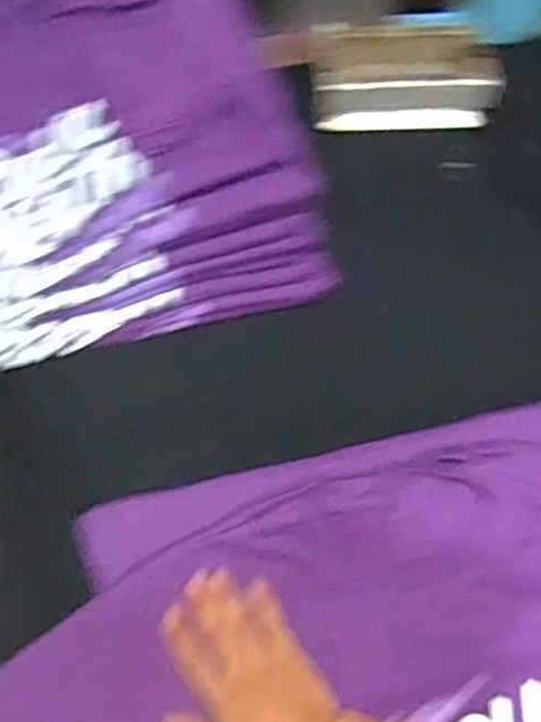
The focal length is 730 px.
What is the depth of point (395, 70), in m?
0.945
